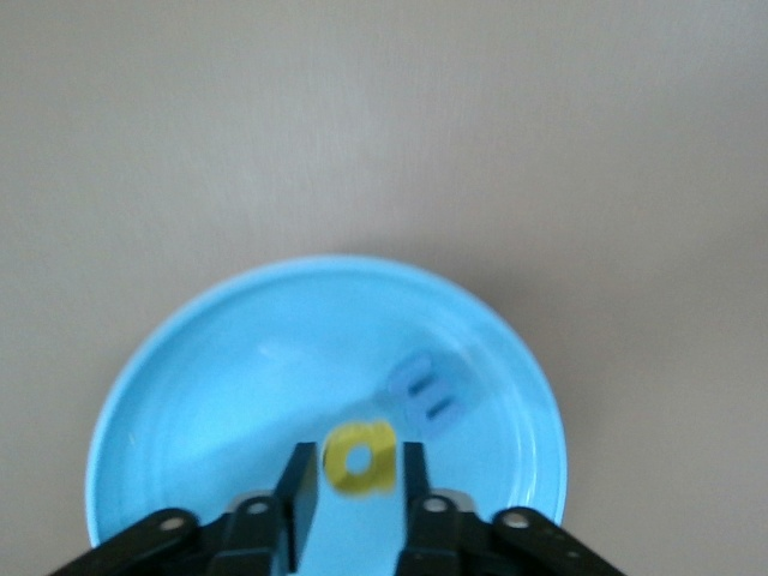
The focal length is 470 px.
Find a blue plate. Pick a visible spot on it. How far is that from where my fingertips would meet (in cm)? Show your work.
Where the fingertips would meet: pixel (358, 469), depth ≈ 16.4 cm
Blue plate: pixel (297, 348), depth ≈ 20.1 cm
Ahead = object depth - fingertip depth = 20.1 - 16.4 = 3.7 cm
Right of the fingertips ≈ -2.9 cm
Down from the fingertips ≈ -3.8 cm
Distance = sqrt(ahead^2 + right^2 + down^2) = sqrt(3.7^2 + (-2.9)^2 + (-3.8)^2) = 6.0 cm
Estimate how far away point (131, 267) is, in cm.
19.7
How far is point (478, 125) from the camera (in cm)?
20.9
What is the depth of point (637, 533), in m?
0.24
